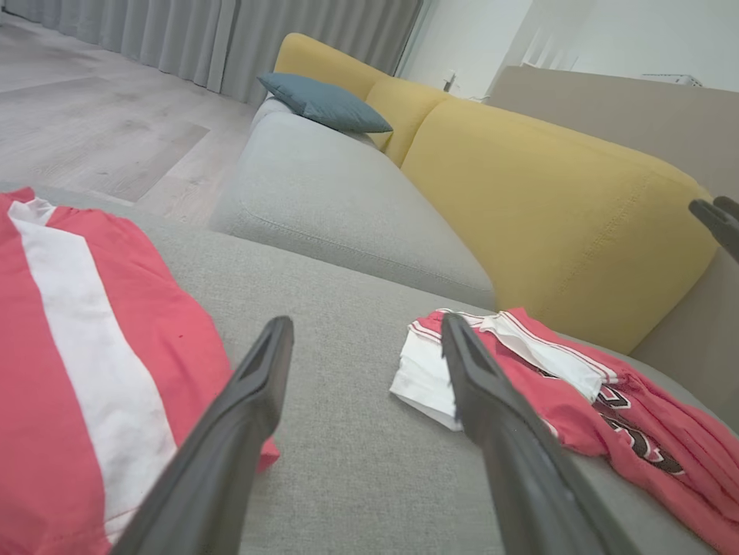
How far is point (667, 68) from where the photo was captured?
127.1 cm

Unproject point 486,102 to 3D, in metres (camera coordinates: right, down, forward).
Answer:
(0.562, -0.844, 1.841)

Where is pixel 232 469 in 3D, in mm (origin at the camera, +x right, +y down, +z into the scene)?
(-24, 33, 63)

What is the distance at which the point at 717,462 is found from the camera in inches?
12.27

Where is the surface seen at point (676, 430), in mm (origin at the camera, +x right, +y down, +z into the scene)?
(284, 141, 334)

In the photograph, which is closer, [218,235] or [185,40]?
[218,235]

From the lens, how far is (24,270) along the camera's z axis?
20.7cm

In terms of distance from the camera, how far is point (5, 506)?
4.85 inches

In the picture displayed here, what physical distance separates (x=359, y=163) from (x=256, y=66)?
2814mm

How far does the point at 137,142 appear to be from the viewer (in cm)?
157.2

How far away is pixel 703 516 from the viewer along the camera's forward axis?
0.293 m

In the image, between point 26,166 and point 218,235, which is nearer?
point 218,235

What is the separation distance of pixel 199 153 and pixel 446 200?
1.238 m

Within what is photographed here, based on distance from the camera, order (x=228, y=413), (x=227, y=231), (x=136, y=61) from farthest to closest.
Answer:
(x=136, y=61)
(x=227, y=231)
(x=228, y=413)

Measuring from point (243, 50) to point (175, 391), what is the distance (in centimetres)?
378.4

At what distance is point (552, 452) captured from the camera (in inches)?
2.45

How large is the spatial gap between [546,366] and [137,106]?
239.4cm

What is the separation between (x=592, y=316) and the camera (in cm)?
74.0

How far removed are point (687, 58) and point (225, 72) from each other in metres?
3.277

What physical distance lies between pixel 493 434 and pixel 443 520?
0.609 ft

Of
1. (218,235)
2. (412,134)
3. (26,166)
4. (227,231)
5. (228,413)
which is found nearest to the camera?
(228,413)

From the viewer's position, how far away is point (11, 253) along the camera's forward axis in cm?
21.2

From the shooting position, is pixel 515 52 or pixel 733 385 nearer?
pixel 733 385
